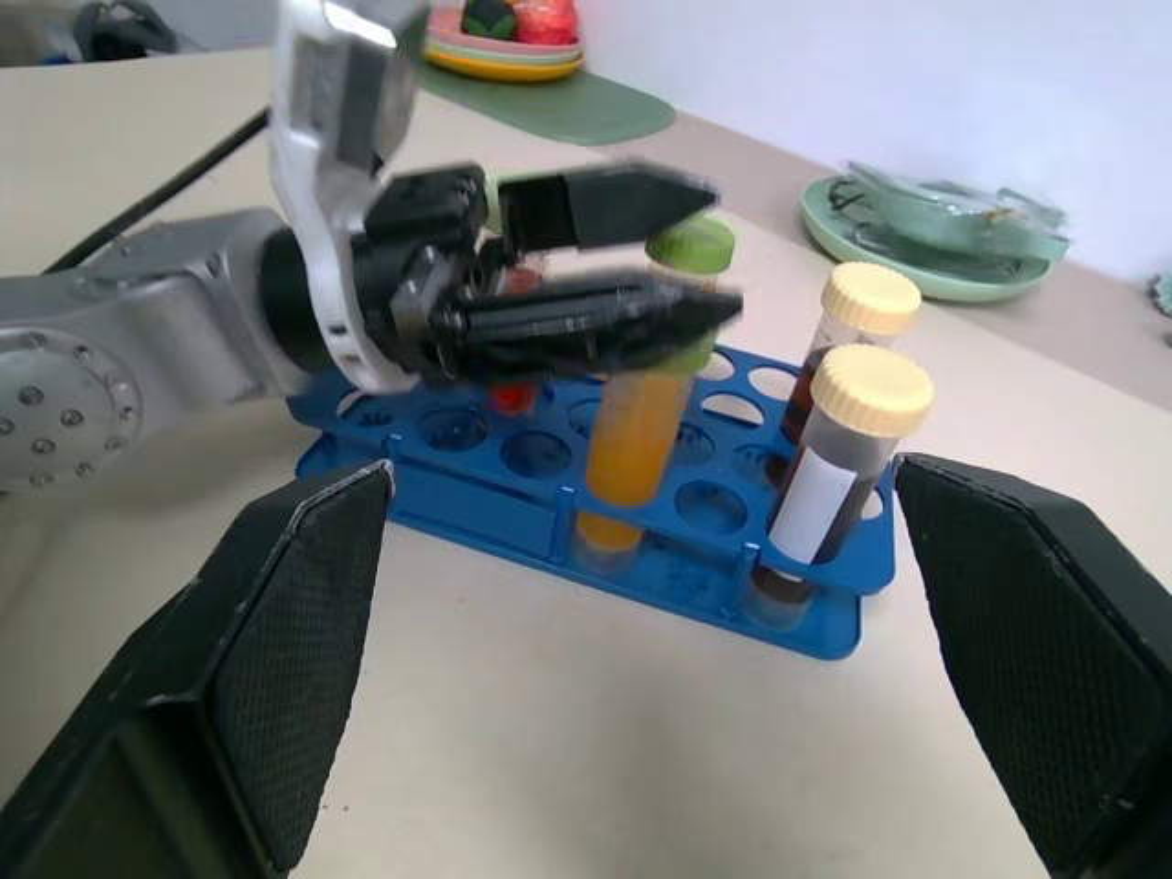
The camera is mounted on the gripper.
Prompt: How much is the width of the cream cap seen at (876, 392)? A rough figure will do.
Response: Maybe 0.03 m.

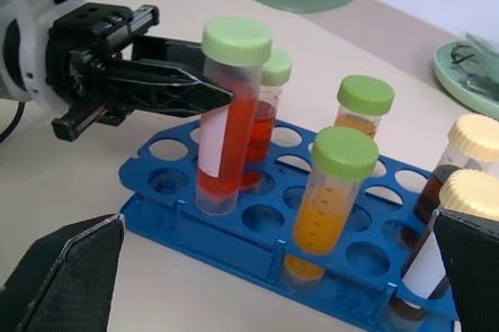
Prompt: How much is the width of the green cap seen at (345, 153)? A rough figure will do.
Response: Maybe 0.03 m.

